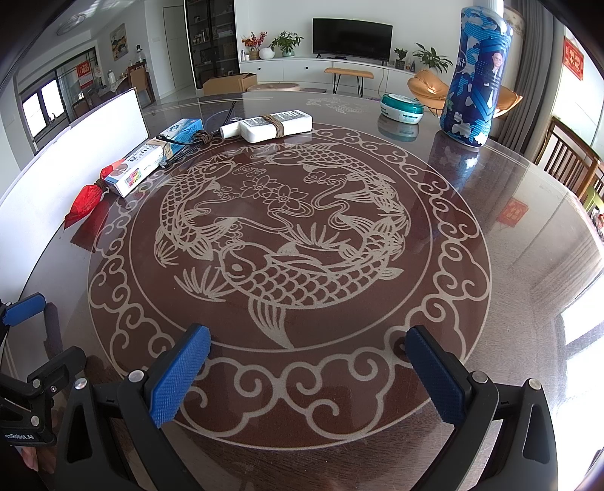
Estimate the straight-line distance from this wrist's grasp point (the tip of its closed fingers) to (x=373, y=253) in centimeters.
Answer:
6.1

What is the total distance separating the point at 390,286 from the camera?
133 mm

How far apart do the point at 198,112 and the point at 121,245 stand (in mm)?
342

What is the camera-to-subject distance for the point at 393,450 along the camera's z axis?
0.256 feet

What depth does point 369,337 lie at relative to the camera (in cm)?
11.5

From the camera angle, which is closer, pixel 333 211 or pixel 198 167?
pixel 333 211

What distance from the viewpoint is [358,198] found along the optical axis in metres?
0.179

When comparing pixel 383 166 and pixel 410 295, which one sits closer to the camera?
pixel 410 295

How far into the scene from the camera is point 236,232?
158 mm

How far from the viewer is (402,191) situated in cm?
18.7

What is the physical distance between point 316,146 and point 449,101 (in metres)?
0.243

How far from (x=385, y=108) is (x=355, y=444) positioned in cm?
40.4

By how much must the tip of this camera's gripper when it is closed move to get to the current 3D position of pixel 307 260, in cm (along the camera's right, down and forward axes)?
(0.0, -3.6, 1.5)

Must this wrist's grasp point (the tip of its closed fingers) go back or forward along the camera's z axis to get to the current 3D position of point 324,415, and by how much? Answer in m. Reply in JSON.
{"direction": "back", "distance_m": 0.038}

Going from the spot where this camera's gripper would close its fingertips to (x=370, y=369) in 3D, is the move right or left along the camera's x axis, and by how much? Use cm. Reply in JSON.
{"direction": "right", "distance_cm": 3.1}

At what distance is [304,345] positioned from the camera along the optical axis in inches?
4.44

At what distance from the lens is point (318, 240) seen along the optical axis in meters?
0.153

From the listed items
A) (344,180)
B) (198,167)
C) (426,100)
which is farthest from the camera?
(426,100)

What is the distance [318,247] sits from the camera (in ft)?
0.492

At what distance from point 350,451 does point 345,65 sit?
283.6cm

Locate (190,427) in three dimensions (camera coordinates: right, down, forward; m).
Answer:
(-0.058, 0.084, 0.084)

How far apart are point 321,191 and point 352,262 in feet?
0.240

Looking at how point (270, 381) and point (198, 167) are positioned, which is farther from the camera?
point (198, 167)

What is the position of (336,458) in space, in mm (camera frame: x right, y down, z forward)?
(14, 92, 78)

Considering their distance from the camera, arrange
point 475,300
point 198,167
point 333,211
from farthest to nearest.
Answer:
point 198,167, point 333,211, point 475,300

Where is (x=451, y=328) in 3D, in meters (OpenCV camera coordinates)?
(0.087, 0.041, 0.114)

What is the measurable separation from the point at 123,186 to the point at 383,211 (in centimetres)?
26.2
